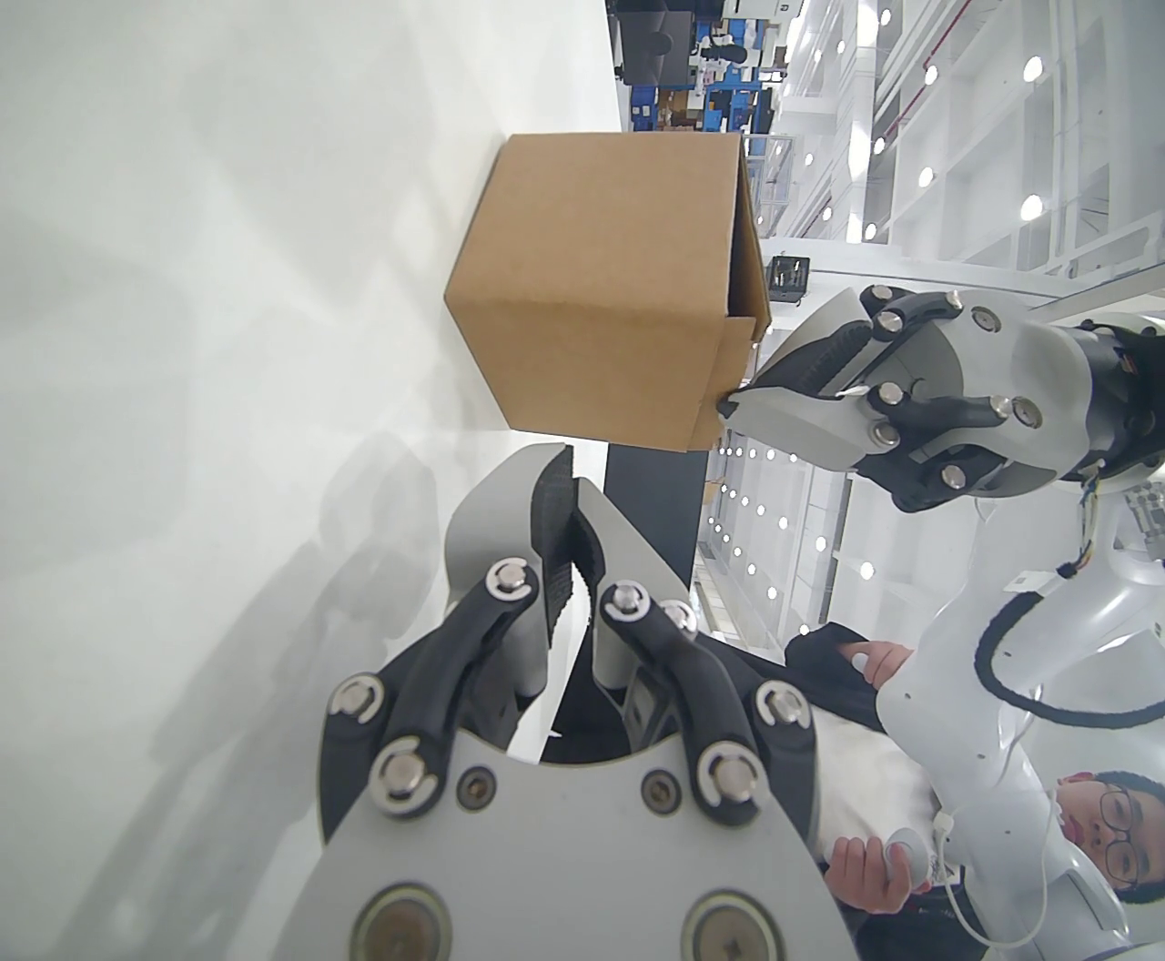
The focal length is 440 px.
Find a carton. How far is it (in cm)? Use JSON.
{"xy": [601, 300], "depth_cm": 12.1}
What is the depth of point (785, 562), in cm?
574.7
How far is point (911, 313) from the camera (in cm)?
14.7
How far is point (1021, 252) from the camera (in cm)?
341.3
